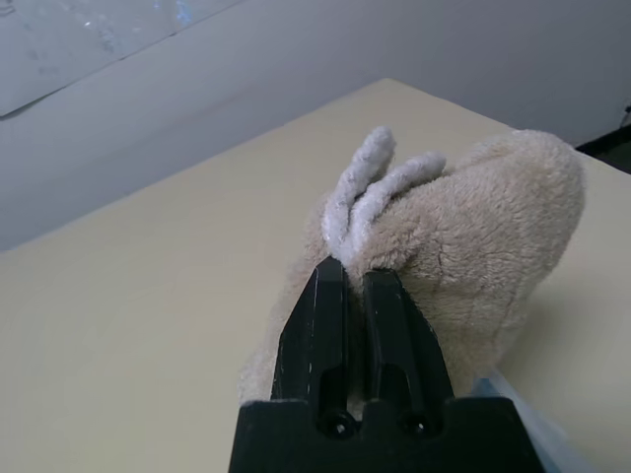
Q1. What's the camera's distance to the point at column 460, row 350 in millimeters?
A1. 145

Q2. What's the camera depth reading for the towel at column 463, row 237 in millimeters?
A2. 125

Q3. Q: distance between the towel at column 463, row 237 and the point at column 460, row 350 in millimeters?
A3. 47

Q4. Less than 100 millimeters from the camera: is that where the point at column 277, row 412 is?
A4. Yes.

Q5. Which is closer: the point at column 432, row 378, the point at column 405, row 172?
A5. point at column 432, row 378

